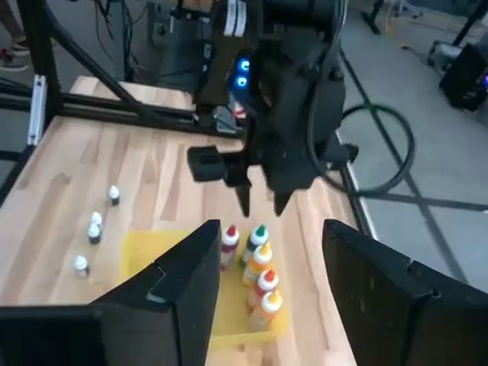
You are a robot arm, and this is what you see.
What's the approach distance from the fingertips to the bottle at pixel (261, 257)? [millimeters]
365
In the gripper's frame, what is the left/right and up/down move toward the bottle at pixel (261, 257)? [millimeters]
13 right / 250 down
